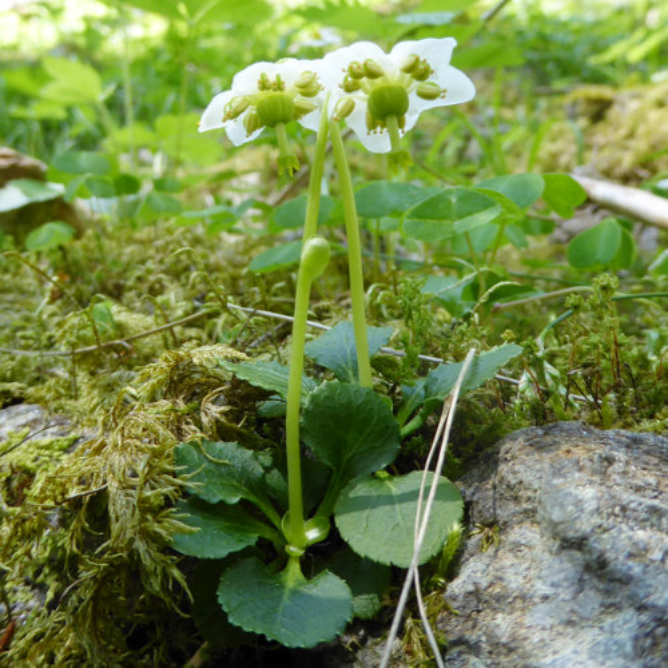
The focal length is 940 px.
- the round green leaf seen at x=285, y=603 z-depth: 118 mm
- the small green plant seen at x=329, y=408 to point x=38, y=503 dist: 43 mm
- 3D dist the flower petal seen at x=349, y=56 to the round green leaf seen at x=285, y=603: 73 mm
